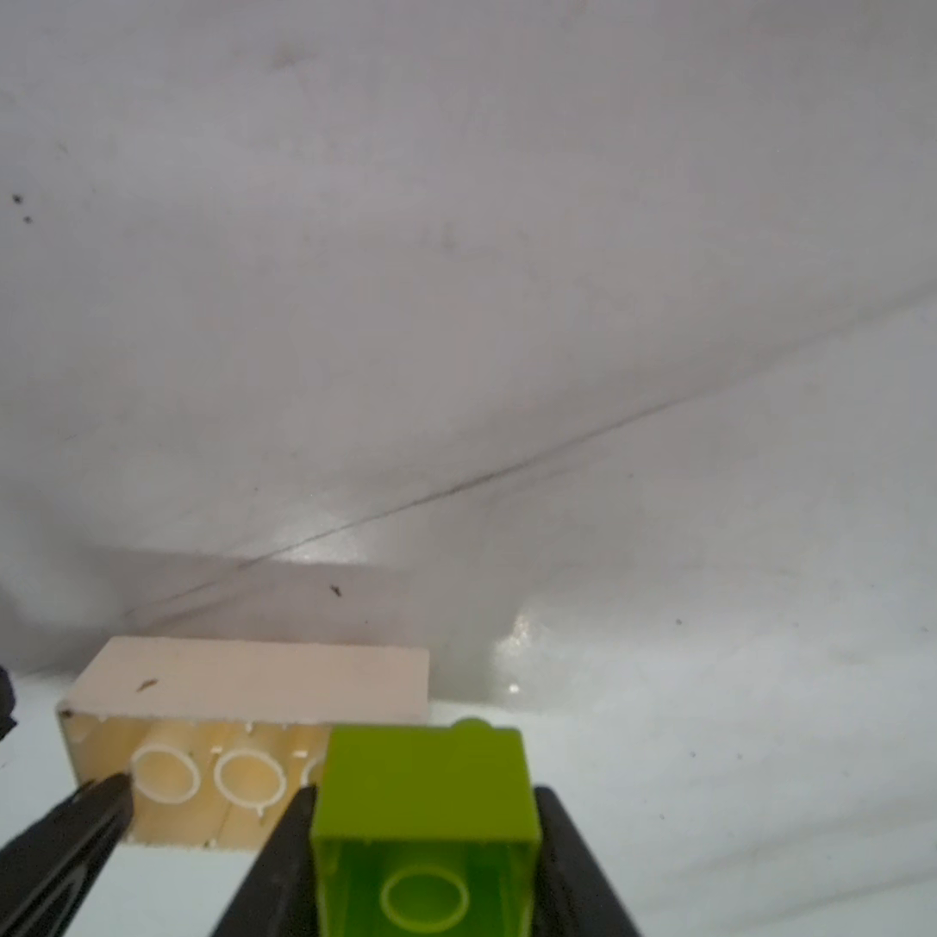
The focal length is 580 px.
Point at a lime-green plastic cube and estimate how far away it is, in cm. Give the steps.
Position in the image: (426, 813)
Endpoints: (313, 848), (537, 853)
Span in pixels = sqrt((537 - 313)**2 + (853 - 848)**2) = 224 px
Real span ~ 3.1 cm
Depth = focal length * real span / span in pixels = 580 * 3.1 / 224 = 8.0 cm
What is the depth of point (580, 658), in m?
0.116
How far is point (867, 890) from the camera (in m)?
0.136
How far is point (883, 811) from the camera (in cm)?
12.6
